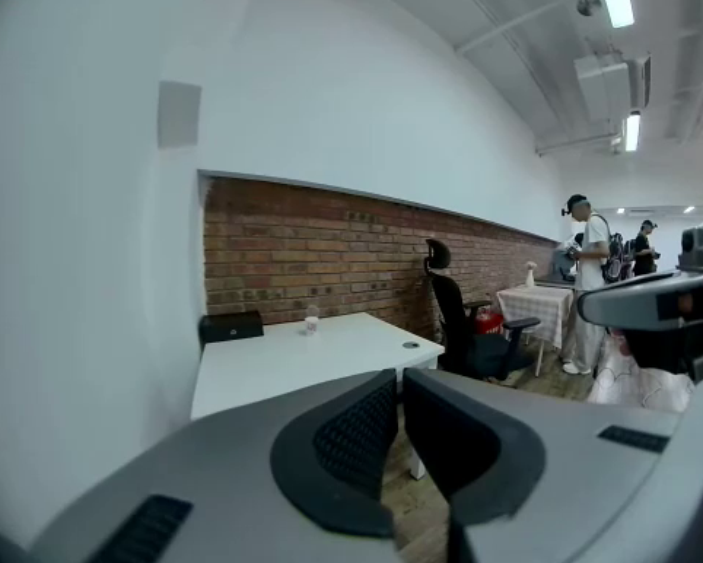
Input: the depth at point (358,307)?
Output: About 1305 millimeters
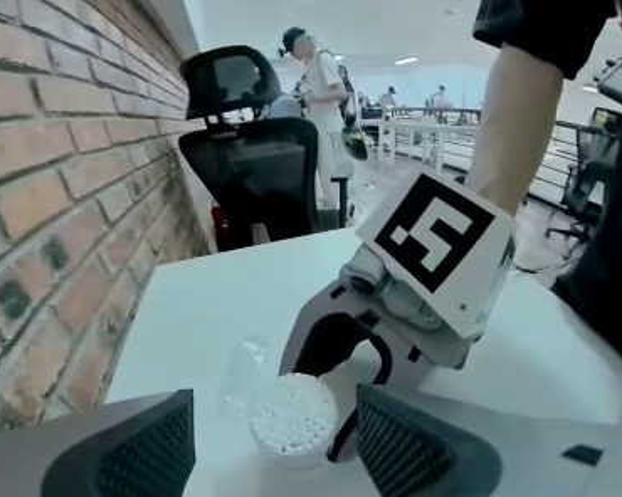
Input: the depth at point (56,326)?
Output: About 167 millimeters
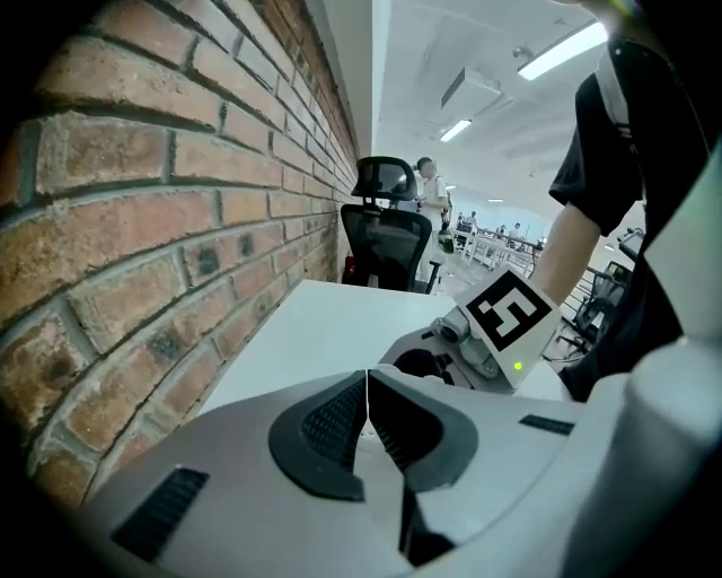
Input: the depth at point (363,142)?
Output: About 956 millimeters
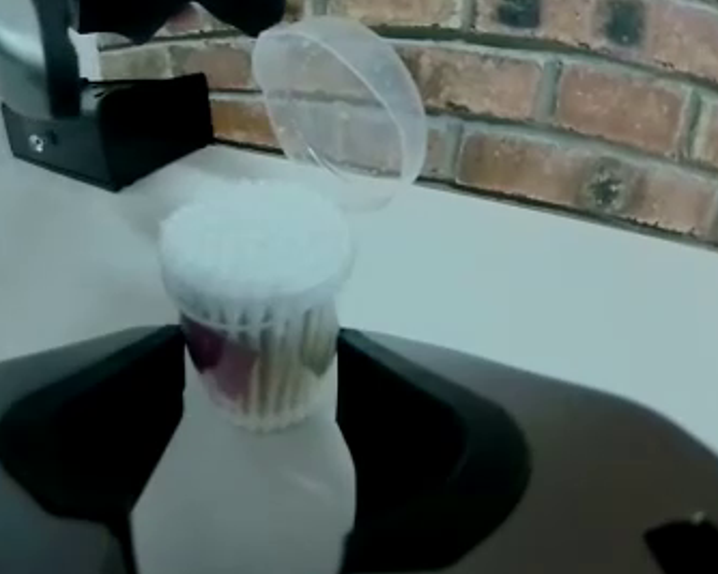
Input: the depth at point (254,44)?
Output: About 231 millimeters
